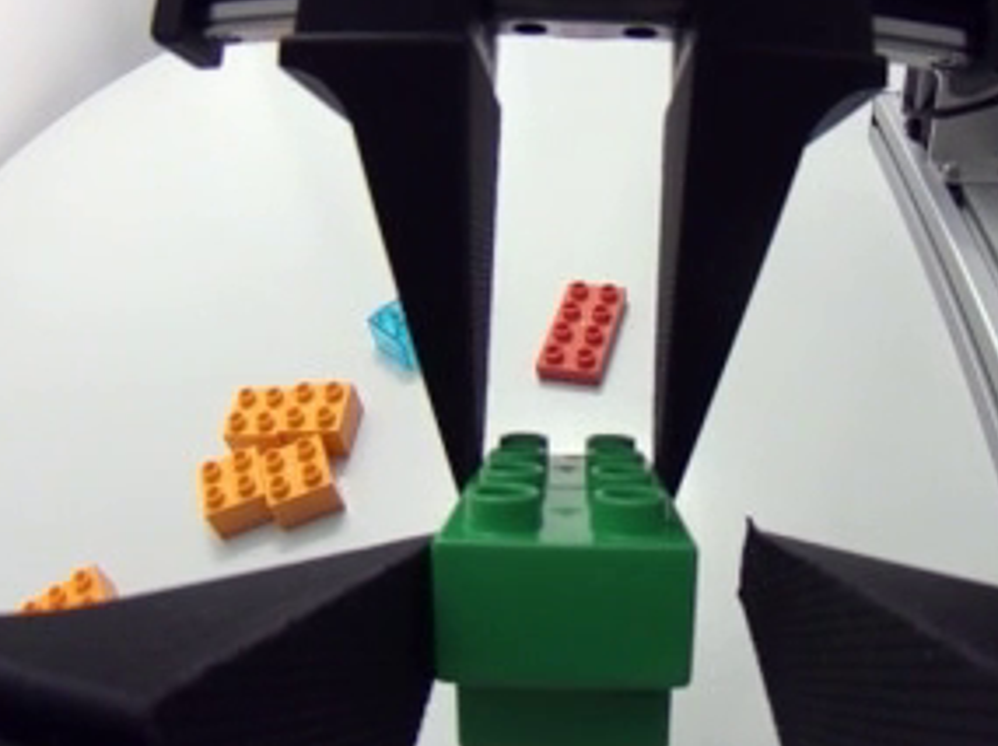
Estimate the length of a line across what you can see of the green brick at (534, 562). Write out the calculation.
Actual span ≈ 3.0 cm
Edges: (432, 562), (695, 562)
Apparent span = 695 - 432 = 263 px
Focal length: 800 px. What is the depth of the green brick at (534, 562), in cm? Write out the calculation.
Distance from the camera = focal length × actual span / apparent span = 800 × 3.0 / 263 = 9.1 cm
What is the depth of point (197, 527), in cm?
33.7
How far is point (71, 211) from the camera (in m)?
0.583
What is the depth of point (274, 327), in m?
0.436
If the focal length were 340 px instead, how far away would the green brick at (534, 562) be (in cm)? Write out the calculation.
Distance from the camera = focal length × actual span / apparent span = 340 × 3.0 / 263 = 3.9 cm
